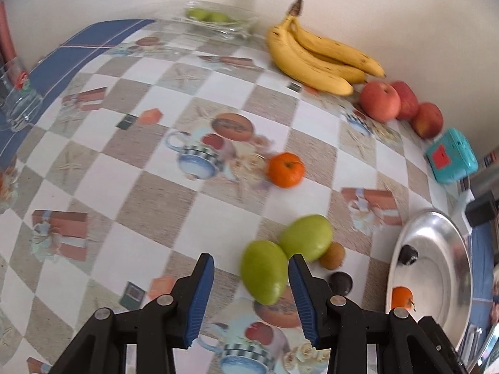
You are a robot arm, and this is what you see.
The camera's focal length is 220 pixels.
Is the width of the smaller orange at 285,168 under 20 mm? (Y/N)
N
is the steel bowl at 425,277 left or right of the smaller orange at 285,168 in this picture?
right
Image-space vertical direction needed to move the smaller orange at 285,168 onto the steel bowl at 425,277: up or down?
down
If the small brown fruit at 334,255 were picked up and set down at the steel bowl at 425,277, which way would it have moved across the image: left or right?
right
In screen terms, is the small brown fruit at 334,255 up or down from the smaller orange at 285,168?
down
